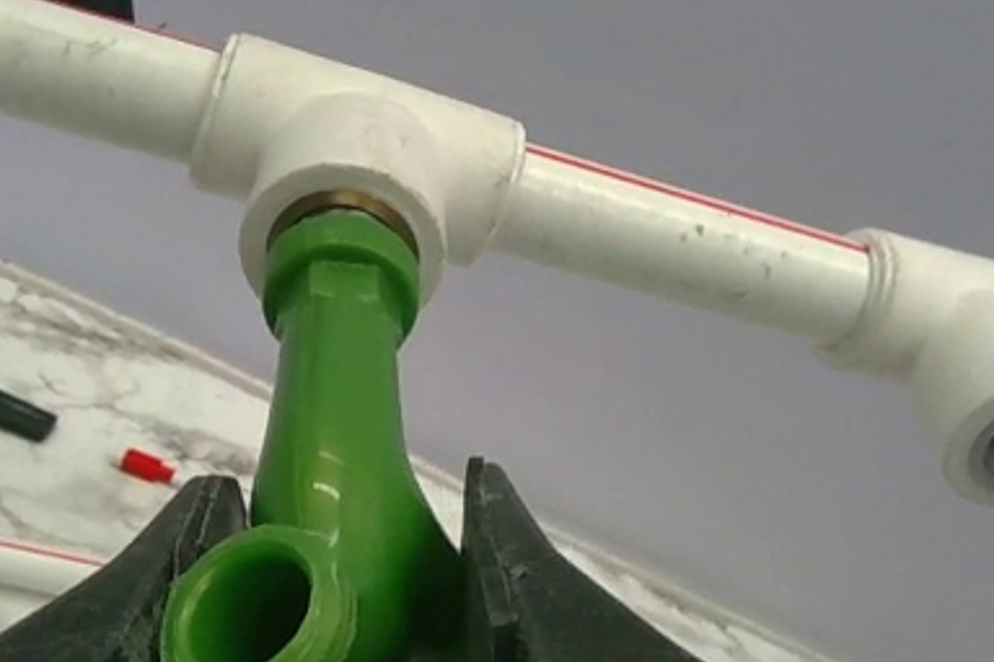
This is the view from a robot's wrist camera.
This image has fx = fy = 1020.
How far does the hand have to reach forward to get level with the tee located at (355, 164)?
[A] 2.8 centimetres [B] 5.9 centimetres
[B] 5.9 centimetres
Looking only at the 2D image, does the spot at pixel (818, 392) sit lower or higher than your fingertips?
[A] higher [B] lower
[A] higher
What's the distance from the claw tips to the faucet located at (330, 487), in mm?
20 millimetres
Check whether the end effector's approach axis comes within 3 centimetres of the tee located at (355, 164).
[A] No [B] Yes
[B] Yes
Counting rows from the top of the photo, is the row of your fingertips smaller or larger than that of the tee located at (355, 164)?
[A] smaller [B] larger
[B] larger
